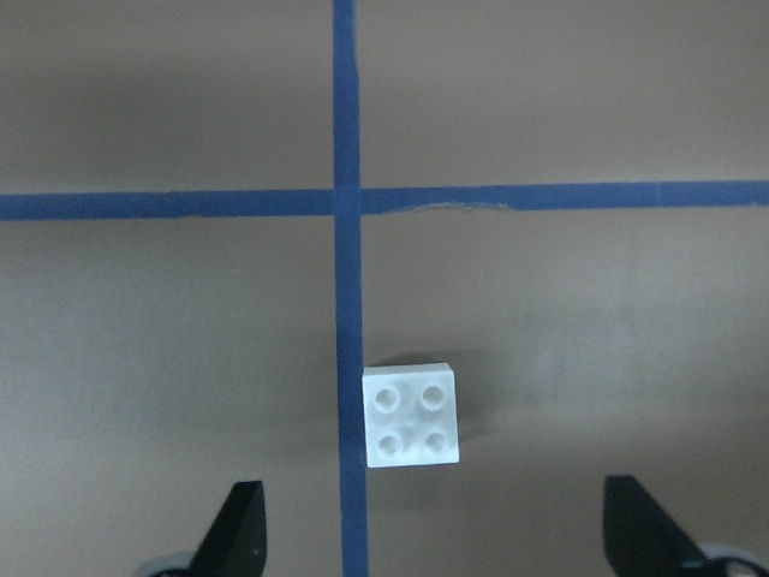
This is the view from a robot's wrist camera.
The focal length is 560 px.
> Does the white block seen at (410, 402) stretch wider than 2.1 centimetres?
Yes
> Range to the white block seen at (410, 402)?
Around 0.196 metres
